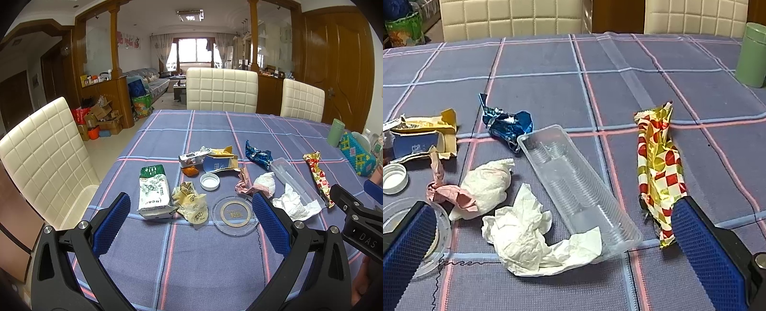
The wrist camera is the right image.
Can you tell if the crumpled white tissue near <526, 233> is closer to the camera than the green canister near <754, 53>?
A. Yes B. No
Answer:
A.
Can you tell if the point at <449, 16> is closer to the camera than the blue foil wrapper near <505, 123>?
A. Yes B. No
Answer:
B.
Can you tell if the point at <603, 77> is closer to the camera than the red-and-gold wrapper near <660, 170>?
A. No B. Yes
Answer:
A.
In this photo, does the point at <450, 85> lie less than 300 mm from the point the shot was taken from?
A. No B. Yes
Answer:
A.
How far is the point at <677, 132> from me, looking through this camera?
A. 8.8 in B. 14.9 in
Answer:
B.
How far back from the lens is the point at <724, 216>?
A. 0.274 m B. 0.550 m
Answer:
A.
